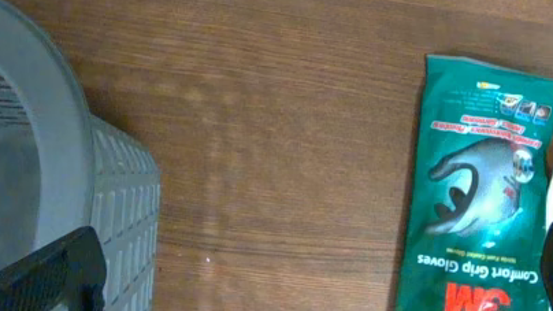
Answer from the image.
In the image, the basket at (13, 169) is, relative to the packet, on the left.
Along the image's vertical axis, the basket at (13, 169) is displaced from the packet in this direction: up.
